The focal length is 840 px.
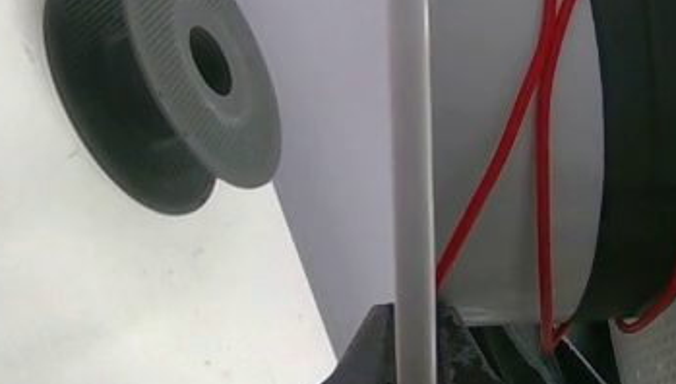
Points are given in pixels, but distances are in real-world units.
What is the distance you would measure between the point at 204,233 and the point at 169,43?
164 millimetres

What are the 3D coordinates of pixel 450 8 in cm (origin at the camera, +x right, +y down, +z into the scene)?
(2.1, -3.3, 15.2)

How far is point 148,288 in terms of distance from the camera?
0.59 m

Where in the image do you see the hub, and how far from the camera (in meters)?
(483, 96), 0.150 meters

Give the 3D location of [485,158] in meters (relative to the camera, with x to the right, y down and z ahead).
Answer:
(0.027, -0.006, 0.151)

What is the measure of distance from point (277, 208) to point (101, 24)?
275 millimetres

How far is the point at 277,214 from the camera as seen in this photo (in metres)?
0.82

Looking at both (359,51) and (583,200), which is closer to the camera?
(583,200)

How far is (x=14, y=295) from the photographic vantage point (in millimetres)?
477

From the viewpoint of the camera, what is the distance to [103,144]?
1.925 feet

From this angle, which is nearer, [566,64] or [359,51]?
[566,64]

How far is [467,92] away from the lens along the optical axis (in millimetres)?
150

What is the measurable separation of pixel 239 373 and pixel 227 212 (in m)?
0.14

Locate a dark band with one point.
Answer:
[647, 115]

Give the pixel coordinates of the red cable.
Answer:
(545, 119)

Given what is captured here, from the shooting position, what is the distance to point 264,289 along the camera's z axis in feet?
2.43

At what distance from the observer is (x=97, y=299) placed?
0.54m

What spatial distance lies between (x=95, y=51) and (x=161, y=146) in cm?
7.7

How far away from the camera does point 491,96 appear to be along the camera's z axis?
5.91 inches
